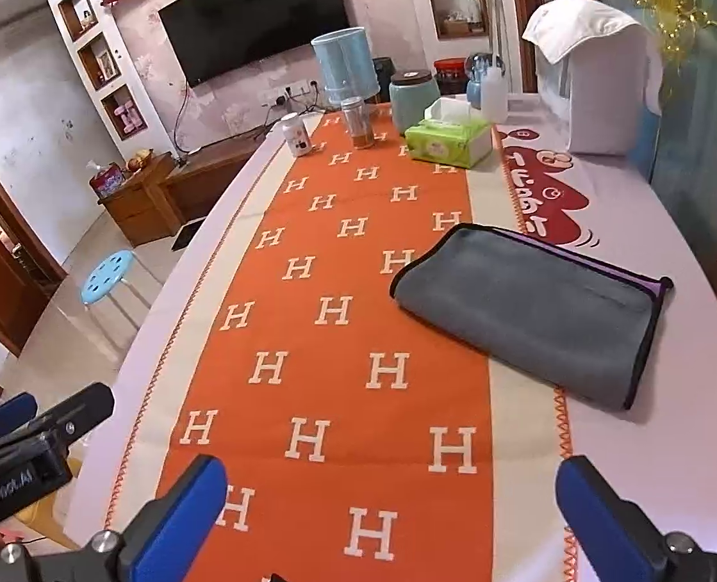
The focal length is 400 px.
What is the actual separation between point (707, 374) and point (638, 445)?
0.431ft

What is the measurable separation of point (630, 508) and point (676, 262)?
19.85 inches

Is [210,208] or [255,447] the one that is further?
[210,208]

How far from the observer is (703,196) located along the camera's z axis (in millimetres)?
437

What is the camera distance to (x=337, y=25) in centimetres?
183.5

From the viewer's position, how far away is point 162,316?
23.50 inches

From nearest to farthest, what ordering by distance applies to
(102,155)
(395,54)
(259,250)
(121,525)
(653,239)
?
1. (121,525)
2. (653,239)
3. (259,250)
4. (395,54)
5. (102,155)

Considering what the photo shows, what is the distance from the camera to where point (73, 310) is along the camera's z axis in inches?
93.75

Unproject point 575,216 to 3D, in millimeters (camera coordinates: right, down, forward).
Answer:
(316, -121, 512)

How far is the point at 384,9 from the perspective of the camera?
175.6cm

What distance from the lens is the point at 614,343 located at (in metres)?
0.339

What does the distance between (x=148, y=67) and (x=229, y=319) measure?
100.47 inches

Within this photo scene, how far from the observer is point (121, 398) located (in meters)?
0.493

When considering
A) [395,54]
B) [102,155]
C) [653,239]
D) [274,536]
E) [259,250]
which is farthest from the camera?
[102,155]

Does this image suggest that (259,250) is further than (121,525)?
Yes

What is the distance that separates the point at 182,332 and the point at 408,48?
80.31 inches

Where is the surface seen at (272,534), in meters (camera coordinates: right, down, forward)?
(-0.086, 0.225, 0.311)

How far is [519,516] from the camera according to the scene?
0.875ft

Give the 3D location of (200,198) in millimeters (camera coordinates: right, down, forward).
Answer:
(-1059, -638, 2435)

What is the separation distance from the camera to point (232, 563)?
0.970 ft

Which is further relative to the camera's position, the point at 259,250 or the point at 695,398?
the point at 259,250

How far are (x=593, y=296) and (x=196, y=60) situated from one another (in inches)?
100.82

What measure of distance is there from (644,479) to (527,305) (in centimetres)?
22.6
